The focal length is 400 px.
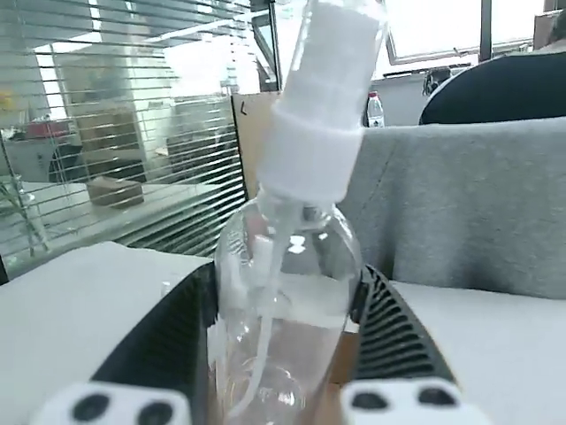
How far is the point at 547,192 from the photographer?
1.268ft

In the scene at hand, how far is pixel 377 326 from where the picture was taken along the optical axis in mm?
99

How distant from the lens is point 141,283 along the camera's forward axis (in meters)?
0.58

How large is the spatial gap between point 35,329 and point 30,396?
0.460 ft

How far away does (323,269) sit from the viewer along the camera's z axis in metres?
0.11

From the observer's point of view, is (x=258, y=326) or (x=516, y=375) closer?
(x=258, y=326)

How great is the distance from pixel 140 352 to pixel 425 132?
41.7 cm

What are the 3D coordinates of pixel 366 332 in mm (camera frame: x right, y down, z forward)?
(21, 30, 97)

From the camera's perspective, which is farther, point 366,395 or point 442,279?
point 442,279

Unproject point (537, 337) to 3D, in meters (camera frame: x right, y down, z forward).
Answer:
(0.235, 0.118, 0.365)

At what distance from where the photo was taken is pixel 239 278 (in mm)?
116

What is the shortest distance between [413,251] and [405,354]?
40.1cm

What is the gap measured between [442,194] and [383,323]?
1.220 ft

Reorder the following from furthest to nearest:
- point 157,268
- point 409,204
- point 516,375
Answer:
1. point 157,268
2. point 409,204
3. point 516,375

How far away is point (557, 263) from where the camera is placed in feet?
1.31

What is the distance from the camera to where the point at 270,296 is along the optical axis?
4.48 inches

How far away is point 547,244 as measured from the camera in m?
0.40

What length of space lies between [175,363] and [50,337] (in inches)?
18.70

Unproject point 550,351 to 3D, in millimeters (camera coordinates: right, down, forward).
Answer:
(234, 124, 345)

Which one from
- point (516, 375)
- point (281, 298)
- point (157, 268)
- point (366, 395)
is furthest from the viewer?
point (157, 268)

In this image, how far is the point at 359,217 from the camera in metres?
0.50

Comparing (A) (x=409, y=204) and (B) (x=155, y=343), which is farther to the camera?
(A) (x=409, y=204)

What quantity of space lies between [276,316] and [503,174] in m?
0.37
